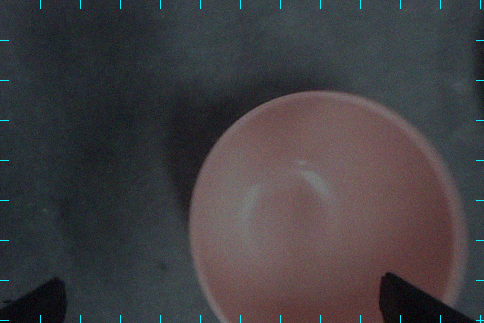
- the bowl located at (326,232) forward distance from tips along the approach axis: 4.8 in.
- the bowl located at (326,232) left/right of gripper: Right.
